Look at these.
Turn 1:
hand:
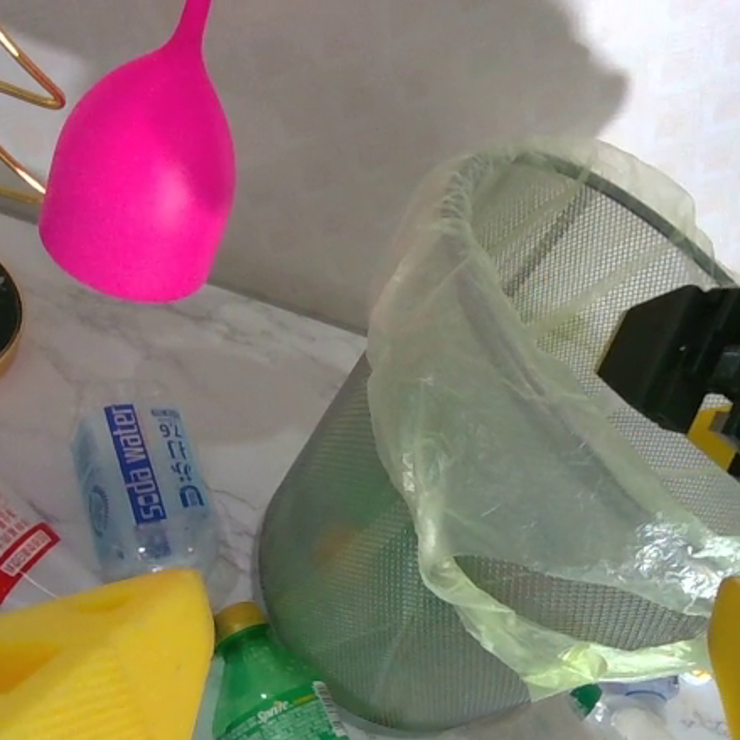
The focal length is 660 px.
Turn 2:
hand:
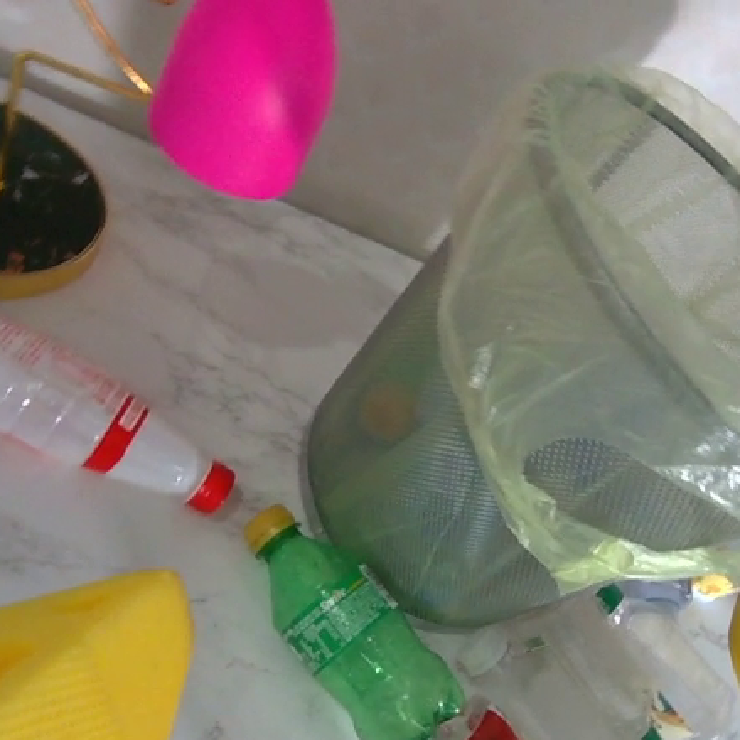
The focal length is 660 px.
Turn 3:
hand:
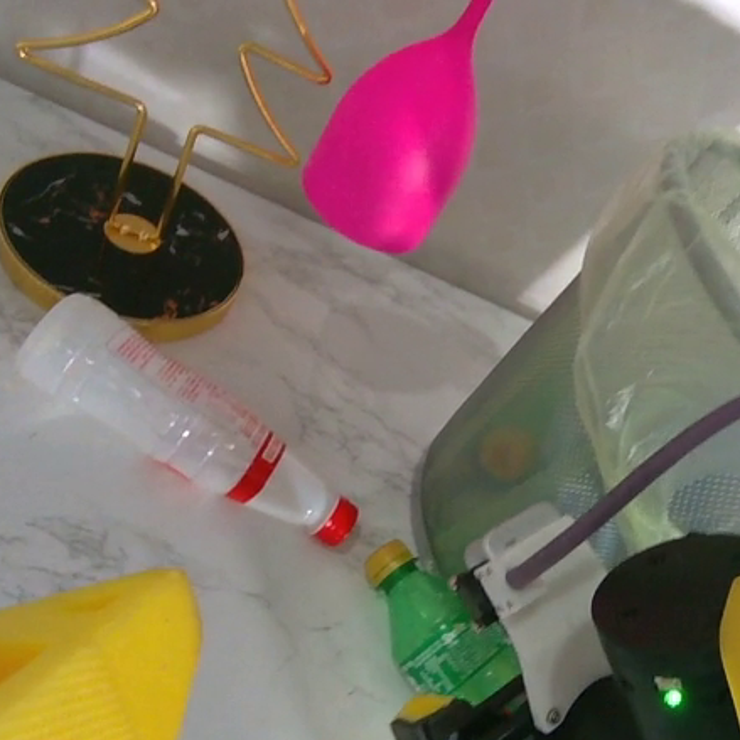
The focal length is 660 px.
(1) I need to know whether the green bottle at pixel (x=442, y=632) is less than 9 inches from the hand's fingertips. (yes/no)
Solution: No.
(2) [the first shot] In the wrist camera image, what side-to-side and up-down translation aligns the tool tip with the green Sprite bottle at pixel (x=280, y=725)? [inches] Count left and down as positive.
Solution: +3.6, +9.1
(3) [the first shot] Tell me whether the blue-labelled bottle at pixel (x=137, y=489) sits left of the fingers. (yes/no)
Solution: Yes.
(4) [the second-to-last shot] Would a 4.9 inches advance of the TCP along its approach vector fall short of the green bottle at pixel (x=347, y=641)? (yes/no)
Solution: Yes.
